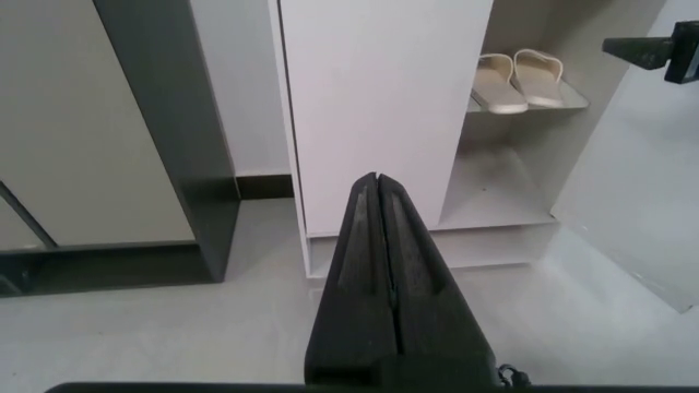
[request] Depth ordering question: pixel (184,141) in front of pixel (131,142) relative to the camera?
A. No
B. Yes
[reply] A. No
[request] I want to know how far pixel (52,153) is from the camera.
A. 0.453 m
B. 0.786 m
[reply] A. 0.453 m
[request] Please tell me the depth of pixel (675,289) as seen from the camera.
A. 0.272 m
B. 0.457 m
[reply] B. 0.457 m
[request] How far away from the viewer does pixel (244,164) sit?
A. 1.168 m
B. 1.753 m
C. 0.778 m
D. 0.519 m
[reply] C. 0.778 m
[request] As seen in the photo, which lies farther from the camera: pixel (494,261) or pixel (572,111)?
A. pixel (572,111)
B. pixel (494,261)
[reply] B. pixel (494,261)
